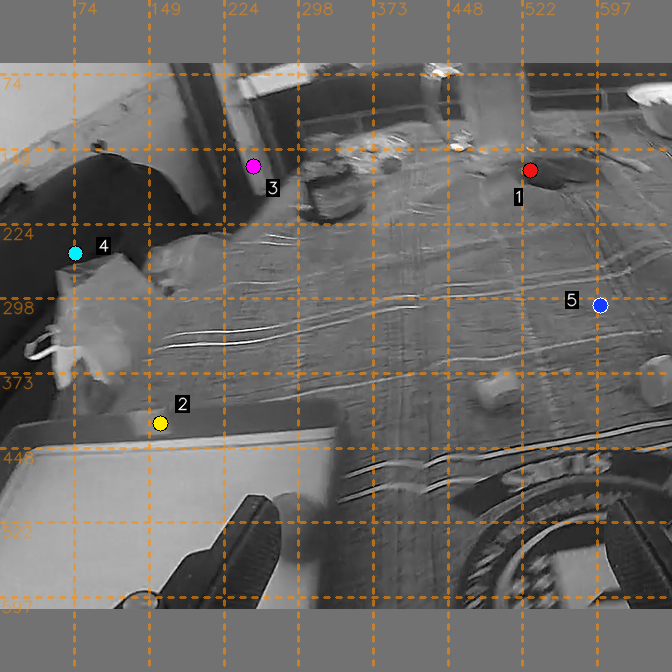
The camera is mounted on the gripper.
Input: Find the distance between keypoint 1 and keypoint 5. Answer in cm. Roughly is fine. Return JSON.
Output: {"answer_cm": 22}
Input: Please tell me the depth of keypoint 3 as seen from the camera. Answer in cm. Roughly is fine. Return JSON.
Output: {"answer_cm": 157}
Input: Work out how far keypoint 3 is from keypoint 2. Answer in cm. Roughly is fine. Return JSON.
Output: {"answer_cm": 142}
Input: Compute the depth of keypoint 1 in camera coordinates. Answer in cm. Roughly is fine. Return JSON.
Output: {"answer_cm": 45}
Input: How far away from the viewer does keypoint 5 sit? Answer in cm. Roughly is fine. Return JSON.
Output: {"answer_cm": 29}
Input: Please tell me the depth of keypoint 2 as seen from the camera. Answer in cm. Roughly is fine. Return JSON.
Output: {"answer_cm": 29}
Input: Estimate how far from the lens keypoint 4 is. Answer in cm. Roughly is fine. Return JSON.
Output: {"answer_cm": 109}
